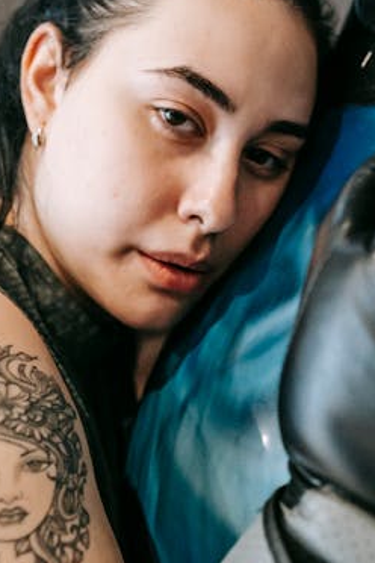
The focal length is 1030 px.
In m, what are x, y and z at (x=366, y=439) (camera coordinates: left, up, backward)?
(-0.09, -0.08, -0.52)

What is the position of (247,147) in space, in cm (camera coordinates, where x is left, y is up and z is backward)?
(-5, 11, -82)

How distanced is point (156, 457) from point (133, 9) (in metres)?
0.38

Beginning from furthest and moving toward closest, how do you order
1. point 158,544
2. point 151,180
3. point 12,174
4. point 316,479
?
point 12,174, point 151,180, point 158,544, point 316,479

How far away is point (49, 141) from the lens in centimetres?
89

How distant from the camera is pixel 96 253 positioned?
841mm

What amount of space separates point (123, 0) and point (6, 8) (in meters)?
0.46

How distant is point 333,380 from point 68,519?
19 centimetres

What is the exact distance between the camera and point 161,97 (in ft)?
2.60

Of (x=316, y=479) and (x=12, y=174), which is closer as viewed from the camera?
(x=316, y=479)

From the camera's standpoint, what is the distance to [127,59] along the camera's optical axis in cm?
83

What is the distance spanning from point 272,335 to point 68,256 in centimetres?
26

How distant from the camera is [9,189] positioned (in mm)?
935

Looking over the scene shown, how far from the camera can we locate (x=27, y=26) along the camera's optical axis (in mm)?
1024

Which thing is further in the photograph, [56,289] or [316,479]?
[56,289]

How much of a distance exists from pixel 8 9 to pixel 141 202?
0.58 meters

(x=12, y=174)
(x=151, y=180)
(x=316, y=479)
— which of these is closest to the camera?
(x=316, y=479)

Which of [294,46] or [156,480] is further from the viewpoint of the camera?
[294,46]

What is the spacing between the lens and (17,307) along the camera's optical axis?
0.71 m

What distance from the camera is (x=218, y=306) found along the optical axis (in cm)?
72

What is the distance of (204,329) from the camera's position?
721mm

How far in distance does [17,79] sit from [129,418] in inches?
14.6

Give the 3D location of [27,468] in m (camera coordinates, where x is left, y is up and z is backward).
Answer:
(0.09, -0.11, -0.60)
